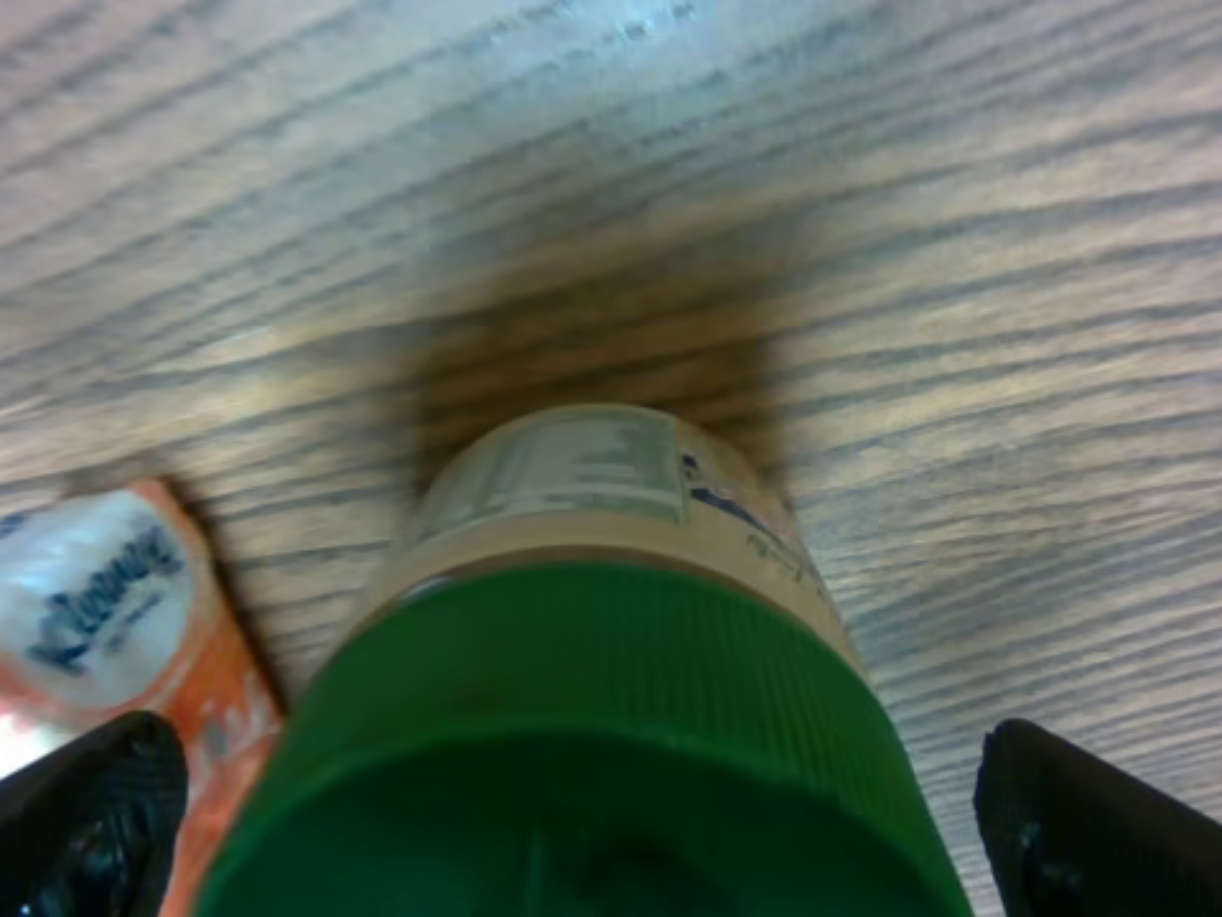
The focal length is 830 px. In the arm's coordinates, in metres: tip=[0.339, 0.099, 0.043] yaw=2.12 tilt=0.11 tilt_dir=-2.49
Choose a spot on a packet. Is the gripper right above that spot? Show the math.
Packet: at (64, 632)
Going straight down, the gripper lands at: (591, 564)
Error right in the picture ≈ -0.069 m
Error up in the picture ≈ 0.006 m, ignoring height (the point only appears below the landing spot because of the viewpoint)
Picture right, in the arm's axes = (cos(yaw), sin(yaw)) = (cos(2.12), sin(2.12)) = (-0.522, 0.853)
Picture up, in the arm's axes = (-sin(yaw), cos(yaw)) = (-0.853, -0.522)
Move = error right × picture right + error up × picture up = -0.069 × (-0.522, 0.853) + 0.006 × (-0.853, -0.522) = (0.031, -0.062) m
New position = tip + move = (0.339, 0.099) + (0.031, -0.062) = (0.370, 0.037) m
Distance to move = √(0.031² + (-0.062)²) = 0.069 m
Lined up (within 0.02 m)? 0.069 ≥ 0.02, so no
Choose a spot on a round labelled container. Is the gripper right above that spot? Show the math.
Round labelled container: at (589, 739)
Going straight down, the gripper lands at: (591, 564)
Error right in the picture ≈ 0.000 m
Error up in the picture ≈ 0.026 m, ignoring height (the point only appears below the landing spot because of the viewpoint)
Picture right, in the arm's axes = (cos(yaw), sin(yaw)) = (cos(2.12), sin(2.12)) = (-0.522, 0.853)
Picture up, in the arm's axes = (-sin(yaw), cos(yaw)) = (-0.853, -0.522)
Move = error right × picture right + error up × picture up = 0.000 × (-0.522, 0.853) + 0.026 × (-0.853, -0.522) = (-0.022, -0.014) m
New position = tip + move = (0.339, 0.099) + (-0.022, -0.014) = (0.317, 0.085) m
Distance to move = √((-0.022)² + (-0.014)²) = 0.026 m
Lined up (within 0.02 m)? 0.026 ≥ 0.02, so no
